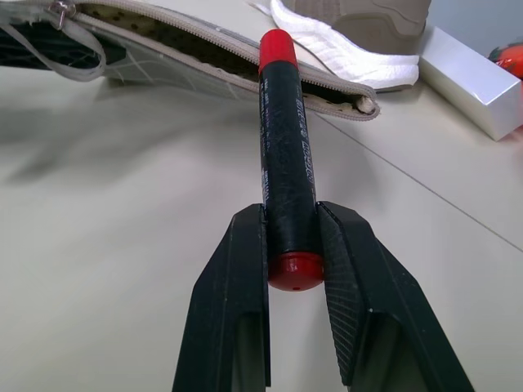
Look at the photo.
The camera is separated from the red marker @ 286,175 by 10 cm.
